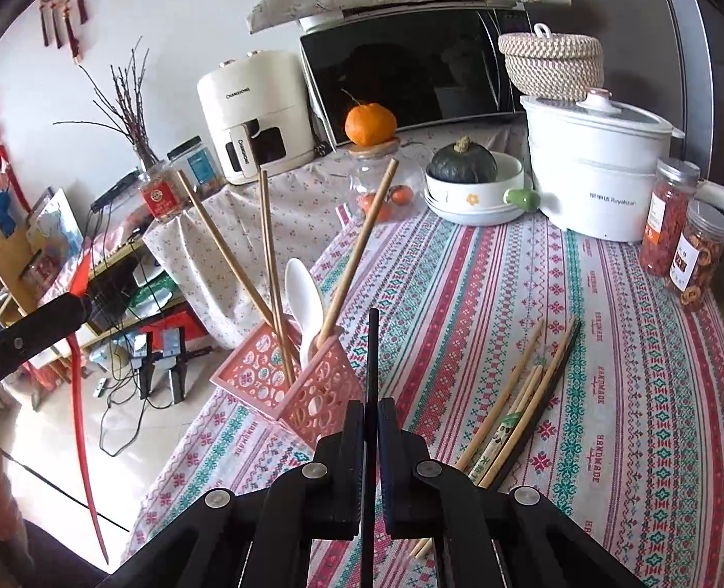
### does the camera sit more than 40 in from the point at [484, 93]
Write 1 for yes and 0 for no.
0

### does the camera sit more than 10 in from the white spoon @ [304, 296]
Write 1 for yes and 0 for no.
0

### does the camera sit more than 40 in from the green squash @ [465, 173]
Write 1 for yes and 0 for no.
0

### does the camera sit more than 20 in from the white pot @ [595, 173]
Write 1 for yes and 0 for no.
0

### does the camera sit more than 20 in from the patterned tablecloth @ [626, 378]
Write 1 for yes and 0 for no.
0

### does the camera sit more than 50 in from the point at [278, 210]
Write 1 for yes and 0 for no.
0

